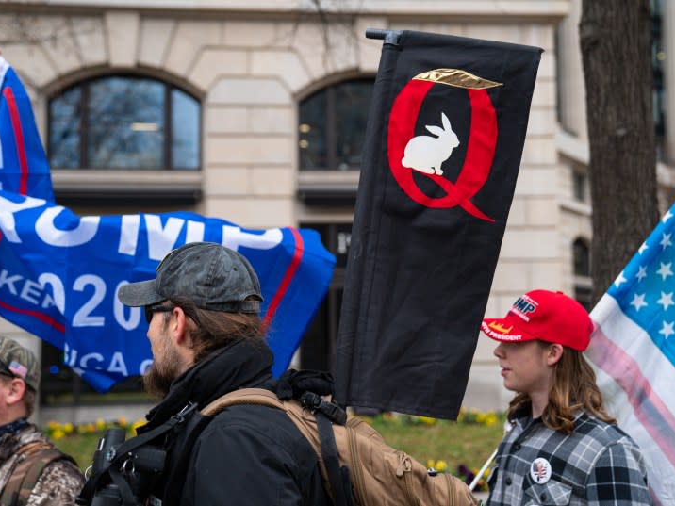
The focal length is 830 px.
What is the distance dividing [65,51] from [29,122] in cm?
1025

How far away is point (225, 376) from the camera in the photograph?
2239 millimetres

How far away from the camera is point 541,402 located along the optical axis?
3288 mm

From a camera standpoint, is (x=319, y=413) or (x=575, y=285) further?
(x=575, y=285)

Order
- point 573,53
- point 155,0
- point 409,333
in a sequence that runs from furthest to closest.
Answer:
point 573,53
point 155,0
point 409,333

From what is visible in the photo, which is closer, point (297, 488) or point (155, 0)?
point (297, 488)

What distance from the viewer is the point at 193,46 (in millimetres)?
14771

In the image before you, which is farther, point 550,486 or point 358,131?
point 358,131

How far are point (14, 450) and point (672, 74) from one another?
115 ft

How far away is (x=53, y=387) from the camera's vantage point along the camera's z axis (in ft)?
47.6

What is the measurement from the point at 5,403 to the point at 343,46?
12.4m

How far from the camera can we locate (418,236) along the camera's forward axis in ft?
9.06

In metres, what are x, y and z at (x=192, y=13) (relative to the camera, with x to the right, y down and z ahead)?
(-2.54, -4.20, 14.65)

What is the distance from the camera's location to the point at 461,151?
2774 mm

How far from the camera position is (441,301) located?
108 inches

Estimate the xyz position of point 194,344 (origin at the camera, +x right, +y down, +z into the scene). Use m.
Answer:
(-0.40, 0.26, 2.35)

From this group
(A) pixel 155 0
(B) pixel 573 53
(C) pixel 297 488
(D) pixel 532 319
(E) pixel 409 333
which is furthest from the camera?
(B) pixel 573 53

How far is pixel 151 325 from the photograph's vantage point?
7.88 ft

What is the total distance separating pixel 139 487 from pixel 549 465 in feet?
5.24

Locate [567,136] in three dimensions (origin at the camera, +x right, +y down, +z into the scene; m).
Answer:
(6.19, -3.14, 22.23)

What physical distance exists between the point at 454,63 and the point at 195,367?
1.33 meters

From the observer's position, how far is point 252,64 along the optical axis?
14.8 metres

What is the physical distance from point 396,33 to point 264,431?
4.58 feet
